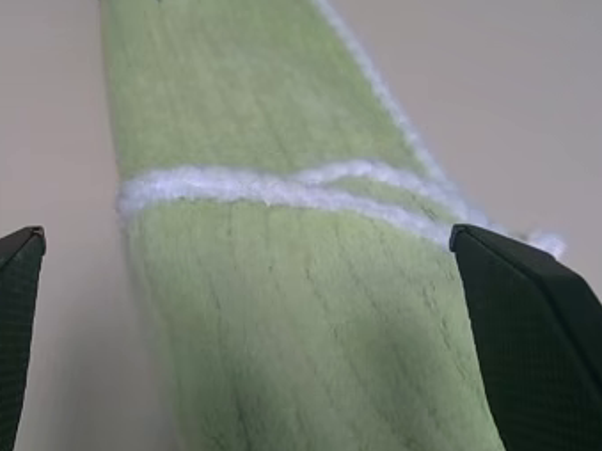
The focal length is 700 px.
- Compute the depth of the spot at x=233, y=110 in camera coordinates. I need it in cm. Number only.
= 27.2
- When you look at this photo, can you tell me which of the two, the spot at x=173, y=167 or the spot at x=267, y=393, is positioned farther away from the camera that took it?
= spot at x=173, y=167
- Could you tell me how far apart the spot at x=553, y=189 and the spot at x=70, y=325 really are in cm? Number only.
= 18.3
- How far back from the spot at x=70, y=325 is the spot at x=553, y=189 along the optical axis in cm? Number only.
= 7.5
